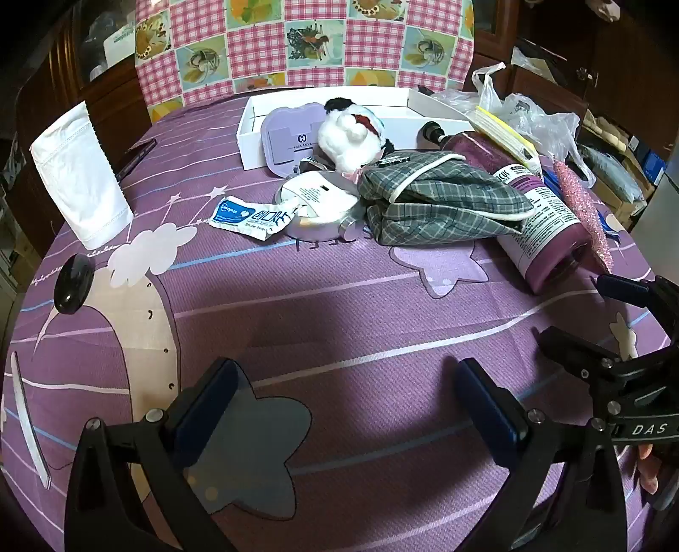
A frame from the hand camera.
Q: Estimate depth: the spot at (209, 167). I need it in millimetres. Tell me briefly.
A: The camera is 233 millimetres from the spot at (209, 167).
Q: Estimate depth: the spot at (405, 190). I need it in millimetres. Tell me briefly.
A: The camera is 131 millimetres from the spot at (405, 190).
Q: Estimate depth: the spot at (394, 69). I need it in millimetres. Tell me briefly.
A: The camera is 427 millimetres from the spot at (394, 69).
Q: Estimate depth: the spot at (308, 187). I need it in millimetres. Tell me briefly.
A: The camera is 166 millimetres from the spot at (308, 187).
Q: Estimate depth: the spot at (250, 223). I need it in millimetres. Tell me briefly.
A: The camera is 152 millimetres from the spot at (250, 223).
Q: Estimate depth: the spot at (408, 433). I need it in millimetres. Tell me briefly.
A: The camera is 96 millimetres from the spot at (408, 433).
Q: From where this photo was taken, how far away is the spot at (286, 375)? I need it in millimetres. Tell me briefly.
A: Looks like 111 millimetres.
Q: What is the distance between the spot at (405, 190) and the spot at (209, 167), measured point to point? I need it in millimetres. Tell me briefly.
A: approx 220 millimetres
